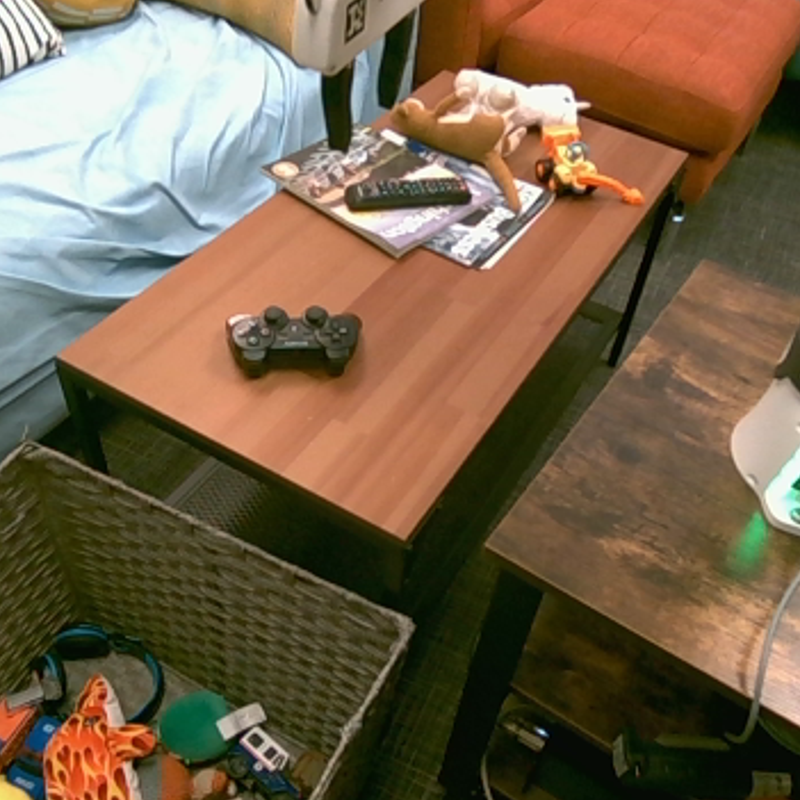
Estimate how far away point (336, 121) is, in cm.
77.7
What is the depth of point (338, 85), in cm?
74.1
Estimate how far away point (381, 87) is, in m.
0.842
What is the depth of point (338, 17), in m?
0.663
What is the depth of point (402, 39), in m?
0.798
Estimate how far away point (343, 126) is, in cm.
77.7
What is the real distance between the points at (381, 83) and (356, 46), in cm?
13.3
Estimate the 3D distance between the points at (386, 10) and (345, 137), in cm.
11.0
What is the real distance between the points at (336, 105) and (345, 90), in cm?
2.3
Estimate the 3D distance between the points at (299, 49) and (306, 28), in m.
0.018
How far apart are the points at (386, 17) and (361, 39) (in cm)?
4.1
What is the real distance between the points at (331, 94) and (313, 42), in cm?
8.0
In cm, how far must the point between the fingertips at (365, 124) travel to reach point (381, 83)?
4.6
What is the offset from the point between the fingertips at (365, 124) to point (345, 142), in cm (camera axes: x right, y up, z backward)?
-1.6, -2.8, 3.7
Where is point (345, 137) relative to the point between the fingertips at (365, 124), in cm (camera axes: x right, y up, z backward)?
-1.6, -2.6, 4.1
